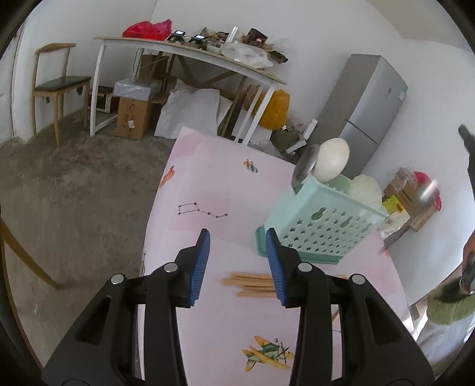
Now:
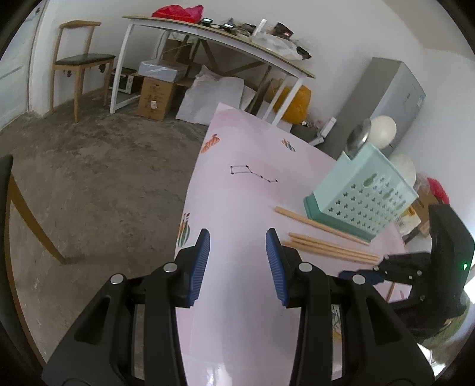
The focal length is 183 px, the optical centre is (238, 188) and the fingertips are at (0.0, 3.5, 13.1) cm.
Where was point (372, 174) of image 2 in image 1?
[320, 208]
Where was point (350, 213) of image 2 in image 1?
[304, 244]
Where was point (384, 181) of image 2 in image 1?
[339, 212]
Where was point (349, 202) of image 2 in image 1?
[299, 235]
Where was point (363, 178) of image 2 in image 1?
[309, 213]
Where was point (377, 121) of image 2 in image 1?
[326, 148]
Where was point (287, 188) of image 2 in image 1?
[238, 220]
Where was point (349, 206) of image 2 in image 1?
[300, 238]
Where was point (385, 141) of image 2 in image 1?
[337, 168]
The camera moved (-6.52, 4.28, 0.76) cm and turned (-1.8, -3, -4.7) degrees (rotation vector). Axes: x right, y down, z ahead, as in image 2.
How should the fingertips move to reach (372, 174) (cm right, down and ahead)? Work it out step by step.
Same point in image 1: (320, 208)
Lens distortion: too large to triangulate
Estimated depth ≈ 18.3 cm
Right of the camera ≈ 16.8 cm
Down from the camera ≈ -1.9 cm
Offset = (right, down, depth) − fingertips = (16.8, -1.9, 18.3) − (0.0, 3.5, 13.1) = (16.8, -5.4, 5.2) cm
Would closing now pinch that exact spot? no
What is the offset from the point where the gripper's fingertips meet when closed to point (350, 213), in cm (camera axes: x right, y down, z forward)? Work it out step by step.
Same point in image 1: (304, 244)
Lens distortion: too large to triangulate
Estimated depth ≈ 22.5 cm
Right of the camera ≈ 16.1 cm
Down from the camera ≈ 3.5 cm
Offset = (right, down, depth) − fingertips = (16.1, 3.5, 22.5) − (0.0, 3.5, 13.1) = (16.1, 0.0, 9.4) cm
Would closing now pinch that exact spot? no
